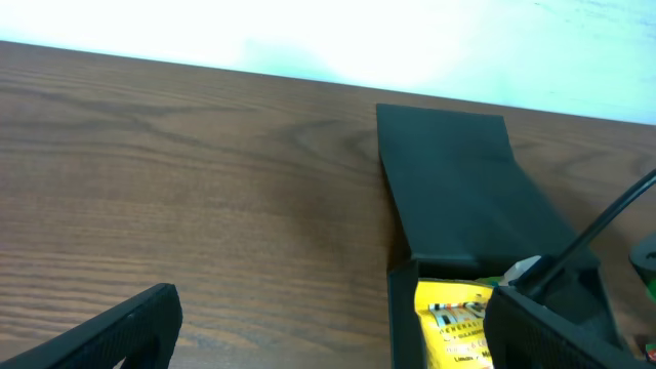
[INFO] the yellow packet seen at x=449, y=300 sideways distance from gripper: right by 10.7 centimeters
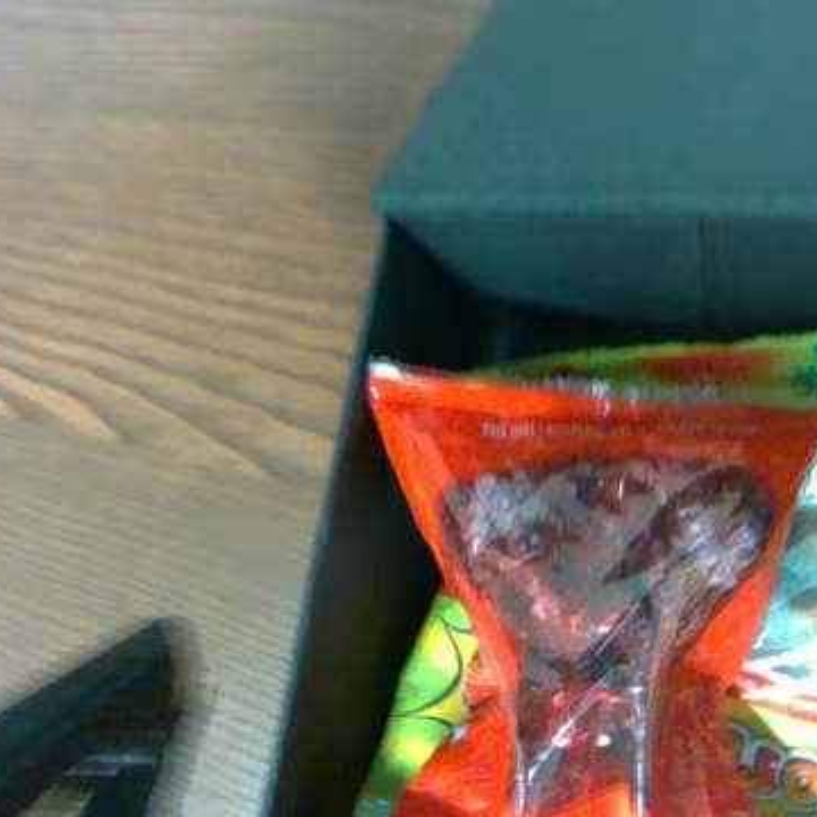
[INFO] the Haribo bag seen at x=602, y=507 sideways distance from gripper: right by 1.9 centimeters
